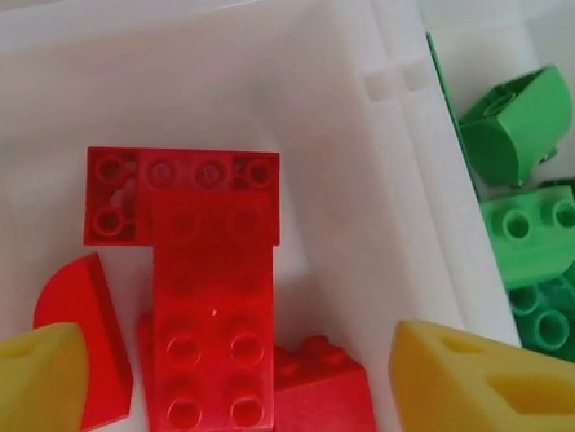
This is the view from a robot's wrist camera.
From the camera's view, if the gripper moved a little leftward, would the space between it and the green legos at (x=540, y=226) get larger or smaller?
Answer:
larger
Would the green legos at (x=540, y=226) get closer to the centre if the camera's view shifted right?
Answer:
yes
